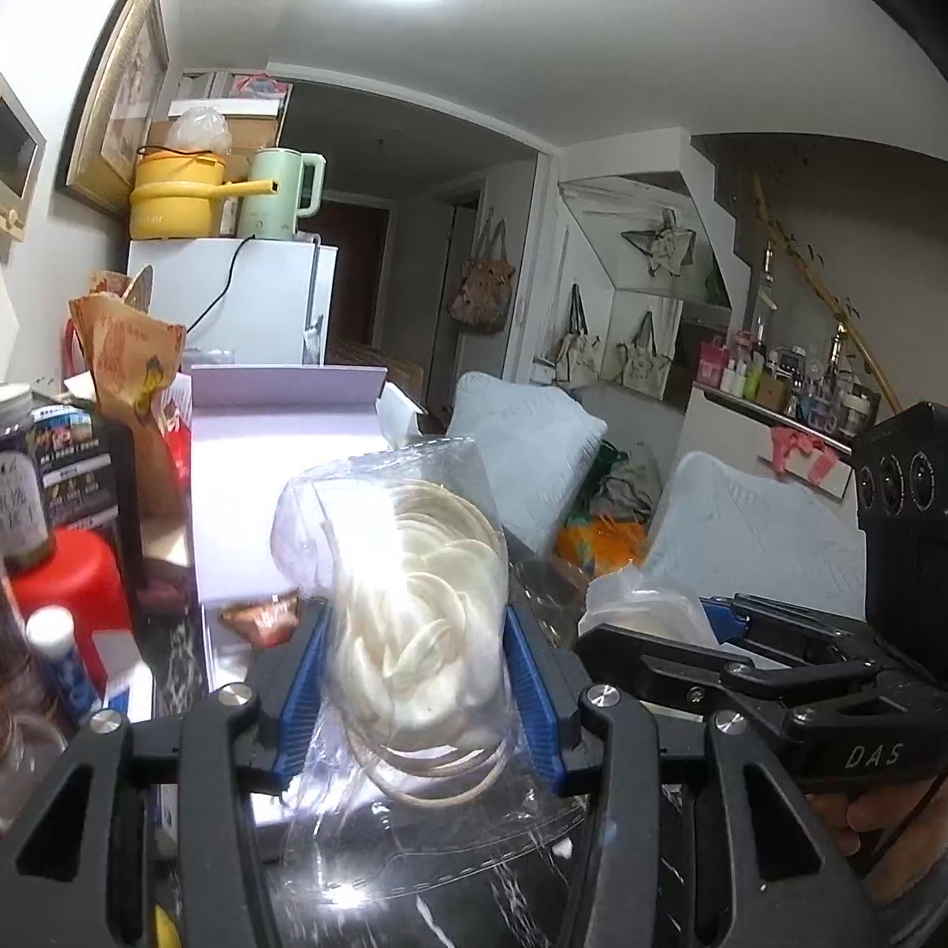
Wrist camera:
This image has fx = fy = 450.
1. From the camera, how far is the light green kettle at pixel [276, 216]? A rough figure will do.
~877mm.
